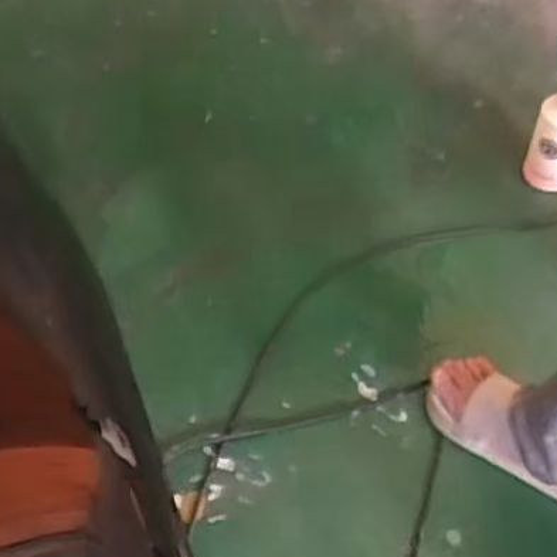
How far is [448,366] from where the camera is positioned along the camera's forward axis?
1.152 m

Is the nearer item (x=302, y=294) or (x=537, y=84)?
(x=302, y=294)

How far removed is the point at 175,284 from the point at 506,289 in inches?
20.73

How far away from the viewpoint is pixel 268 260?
136.1 centimetres

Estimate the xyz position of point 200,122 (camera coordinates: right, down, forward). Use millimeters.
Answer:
(-150, -299, 1500)

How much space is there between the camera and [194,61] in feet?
5.190

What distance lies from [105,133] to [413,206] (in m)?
0.576

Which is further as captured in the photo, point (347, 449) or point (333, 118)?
point (333, 118)

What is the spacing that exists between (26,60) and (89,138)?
10.58 inches

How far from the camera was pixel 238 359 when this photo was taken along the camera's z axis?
1.243 metres

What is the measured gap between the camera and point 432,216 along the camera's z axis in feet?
4.458

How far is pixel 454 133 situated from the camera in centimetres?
154.1

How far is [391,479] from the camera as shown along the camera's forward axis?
3.665 feet

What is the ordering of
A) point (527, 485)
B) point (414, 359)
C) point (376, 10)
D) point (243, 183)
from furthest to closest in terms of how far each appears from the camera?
point (376, 10) > point (243, 183) > point (414, 359) > point (527, 485)

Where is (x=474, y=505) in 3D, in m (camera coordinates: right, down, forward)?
(0.258, 0.301, 1.082)

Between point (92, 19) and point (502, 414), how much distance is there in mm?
1148

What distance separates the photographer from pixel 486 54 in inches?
63.53

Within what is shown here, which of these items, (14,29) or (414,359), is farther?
(14,29)

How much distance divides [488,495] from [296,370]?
0.314m

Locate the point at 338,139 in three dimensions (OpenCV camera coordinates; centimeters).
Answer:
(11.2, -26.7, 152.2)

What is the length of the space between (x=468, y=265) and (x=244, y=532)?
558mm

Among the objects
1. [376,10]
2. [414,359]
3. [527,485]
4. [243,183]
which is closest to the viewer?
[527,485]

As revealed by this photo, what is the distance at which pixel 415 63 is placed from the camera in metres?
1.600
